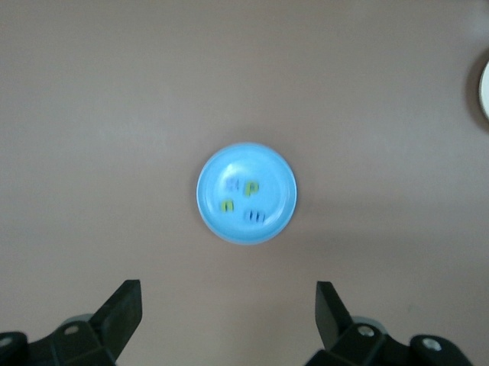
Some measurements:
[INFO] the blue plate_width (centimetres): 19.8
